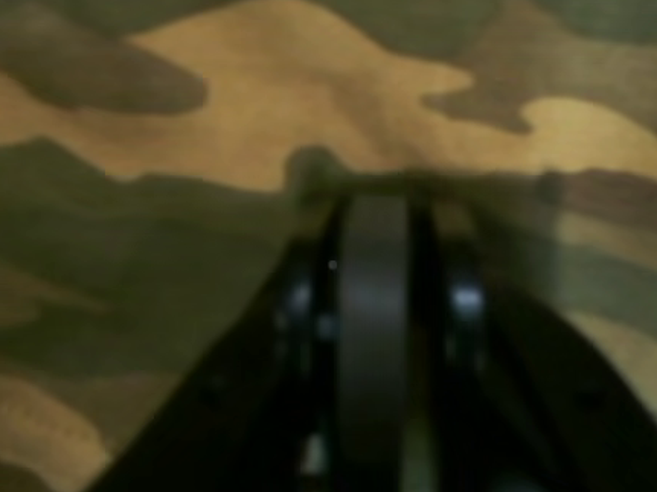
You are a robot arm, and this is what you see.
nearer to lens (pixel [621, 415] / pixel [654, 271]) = pixel [621, 415]
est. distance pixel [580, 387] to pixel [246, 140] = 2.2 inches
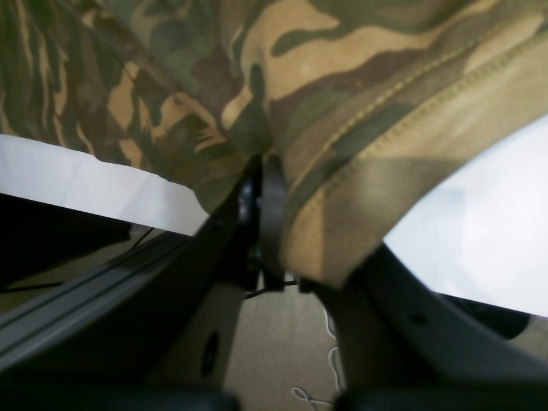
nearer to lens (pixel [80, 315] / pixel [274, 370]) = pixel [80, 315]
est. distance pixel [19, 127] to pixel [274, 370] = 48.5 inches
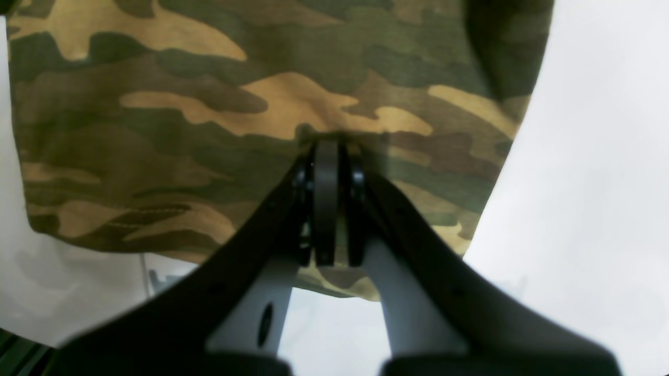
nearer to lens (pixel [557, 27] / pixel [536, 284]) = pixel [557, 27]
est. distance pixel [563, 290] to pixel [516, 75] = 4.2 inches
